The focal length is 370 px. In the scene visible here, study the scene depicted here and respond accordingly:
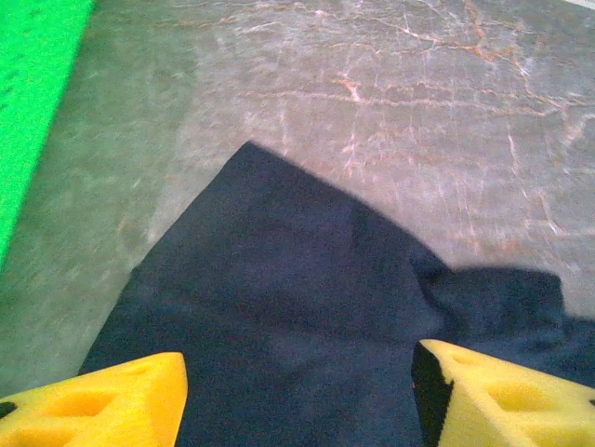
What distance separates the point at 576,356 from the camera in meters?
0.210

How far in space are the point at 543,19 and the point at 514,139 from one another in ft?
0.270

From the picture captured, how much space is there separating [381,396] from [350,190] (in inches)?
4.61

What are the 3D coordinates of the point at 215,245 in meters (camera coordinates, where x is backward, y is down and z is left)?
(-0.206, 0.012, 0.044)

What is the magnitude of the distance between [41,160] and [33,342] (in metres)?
0.100

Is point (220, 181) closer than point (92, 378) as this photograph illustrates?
No

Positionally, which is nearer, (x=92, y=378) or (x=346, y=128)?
(x=92, y=378)

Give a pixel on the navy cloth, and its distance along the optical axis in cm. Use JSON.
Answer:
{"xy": [279, 307], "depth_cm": 20.4}

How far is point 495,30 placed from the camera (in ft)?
0.748

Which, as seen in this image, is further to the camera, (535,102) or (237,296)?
(535,102)

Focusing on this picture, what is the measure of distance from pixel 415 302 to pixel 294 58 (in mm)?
160

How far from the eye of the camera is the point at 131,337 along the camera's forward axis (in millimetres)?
198

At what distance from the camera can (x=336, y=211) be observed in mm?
211

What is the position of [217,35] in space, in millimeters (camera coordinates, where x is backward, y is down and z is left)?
(-218, -113, 46)

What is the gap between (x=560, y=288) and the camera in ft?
0.701

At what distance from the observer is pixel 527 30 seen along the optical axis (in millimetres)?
229

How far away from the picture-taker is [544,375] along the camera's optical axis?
0.070 meters

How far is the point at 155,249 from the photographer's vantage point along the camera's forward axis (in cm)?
20.4
